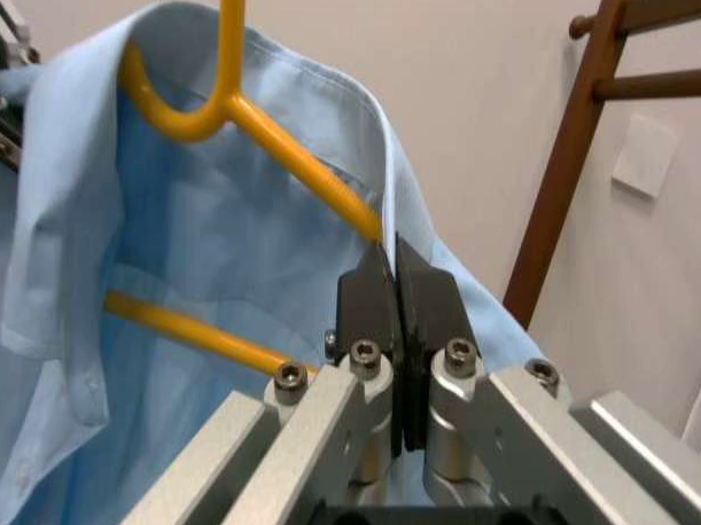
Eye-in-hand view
> How far apart are the surface at (370, 47) and the surface at (661, 359) in real space, point to point? Answer in mm.
745 mm
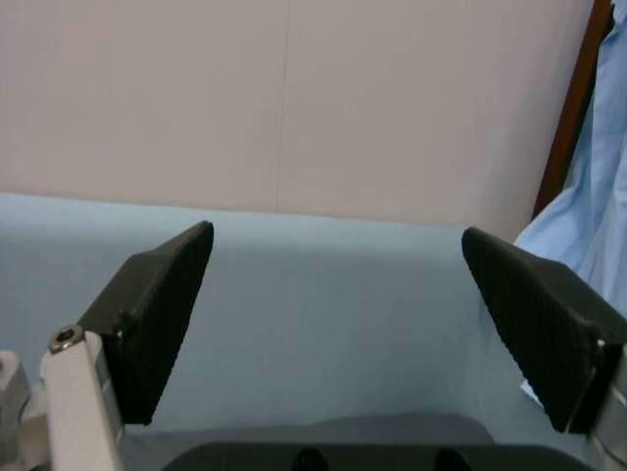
> How far apart are the surface at (324, 227) and the surface at (37, 306) in real space, point to point? Answer in mm.
618 mm
